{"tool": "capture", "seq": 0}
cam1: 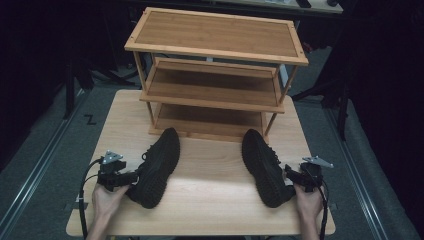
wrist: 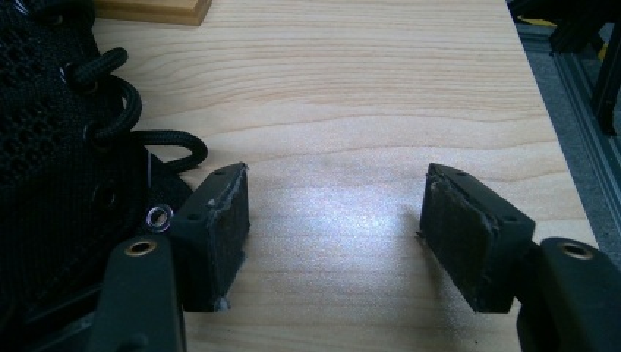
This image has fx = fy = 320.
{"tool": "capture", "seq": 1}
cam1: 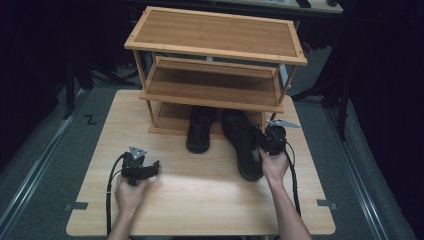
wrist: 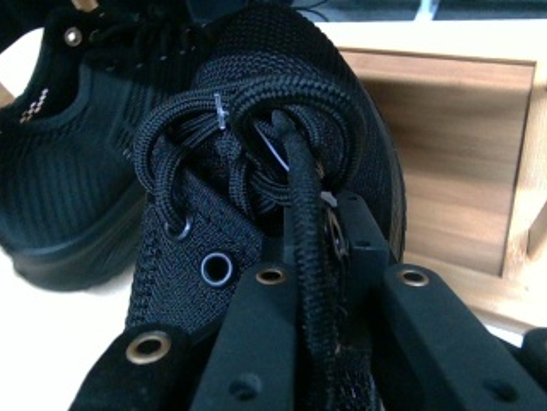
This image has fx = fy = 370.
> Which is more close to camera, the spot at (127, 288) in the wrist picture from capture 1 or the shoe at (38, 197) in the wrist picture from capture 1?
the shoe at (38, 197) in the wrist picture from capture 1
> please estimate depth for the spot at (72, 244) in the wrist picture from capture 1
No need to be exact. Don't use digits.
eight inches
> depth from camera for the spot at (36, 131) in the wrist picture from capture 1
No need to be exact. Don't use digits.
eight inches
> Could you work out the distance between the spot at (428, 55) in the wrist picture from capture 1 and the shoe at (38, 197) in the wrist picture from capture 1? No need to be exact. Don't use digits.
twelve inches
